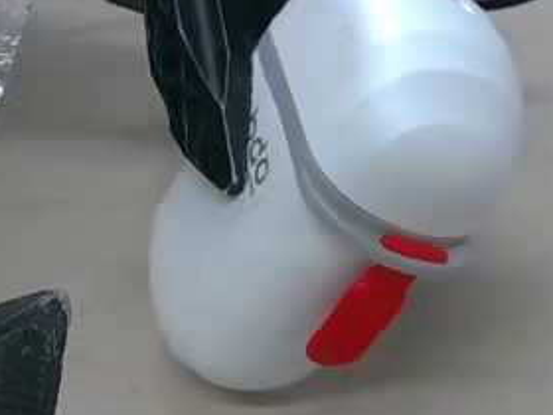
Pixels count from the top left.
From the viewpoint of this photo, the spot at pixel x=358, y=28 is 16.4 centimetres away.
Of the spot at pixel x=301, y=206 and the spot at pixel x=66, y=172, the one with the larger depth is the spot at pixel x=66, y=172.
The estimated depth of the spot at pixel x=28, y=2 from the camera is 37.8 centimetres.
